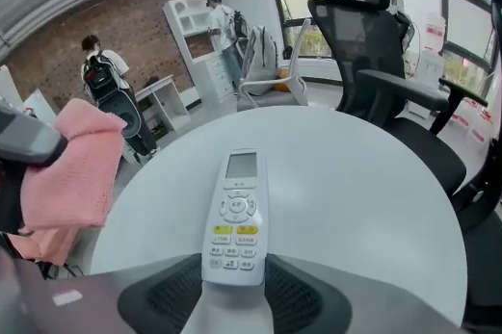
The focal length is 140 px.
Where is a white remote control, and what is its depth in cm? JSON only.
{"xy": [238, 220], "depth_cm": 11.9}
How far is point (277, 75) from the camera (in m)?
0.82
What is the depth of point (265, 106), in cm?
89.2
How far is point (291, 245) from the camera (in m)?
0.12
